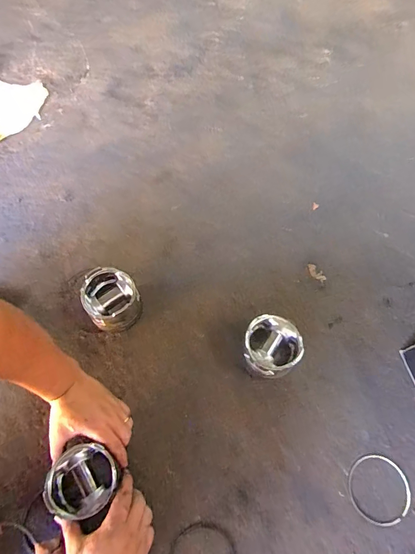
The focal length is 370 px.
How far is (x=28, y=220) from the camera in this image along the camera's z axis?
0.783 metres

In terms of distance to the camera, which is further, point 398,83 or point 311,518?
point 398,83

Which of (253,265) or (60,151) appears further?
(60,151)

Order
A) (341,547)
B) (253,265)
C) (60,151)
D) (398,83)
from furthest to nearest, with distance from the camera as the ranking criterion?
(398,83)
(60,151)
(253,265)
(341,547)

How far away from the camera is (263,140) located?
0.892 metres

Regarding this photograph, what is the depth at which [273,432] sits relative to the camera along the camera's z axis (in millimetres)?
622

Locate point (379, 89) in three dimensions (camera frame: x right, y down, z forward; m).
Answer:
(0.461, -0.503, 0.999)

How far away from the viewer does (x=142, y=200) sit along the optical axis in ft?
2.671

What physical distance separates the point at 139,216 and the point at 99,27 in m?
0.661

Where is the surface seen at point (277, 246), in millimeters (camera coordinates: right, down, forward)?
(146, -63, 776)

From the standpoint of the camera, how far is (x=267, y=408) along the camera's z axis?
0.640 m

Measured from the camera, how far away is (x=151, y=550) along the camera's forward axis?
0.540m

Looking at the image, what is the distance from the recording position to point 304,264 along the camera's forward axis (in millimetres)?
764

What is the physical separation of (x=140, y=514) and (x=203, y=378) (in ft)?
0.740

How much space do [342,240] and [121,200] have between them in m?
0.483

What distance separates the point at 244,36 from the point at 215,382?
0.982 m

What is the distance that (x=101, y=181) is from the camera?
0.831 metres

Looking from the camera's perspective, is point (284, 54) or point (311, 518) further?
point (284, 54)

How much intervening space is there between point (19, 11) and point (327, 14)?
0.907 meters

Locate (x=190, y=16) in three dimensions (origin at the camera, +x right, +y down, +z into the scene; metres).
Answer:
(-0.050, -0.774, 1.108)

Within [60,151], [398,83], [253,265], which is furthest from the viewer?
[398,83]

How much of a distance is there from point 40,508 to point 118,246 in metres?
0.462

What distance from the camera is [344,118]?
94.6 cm
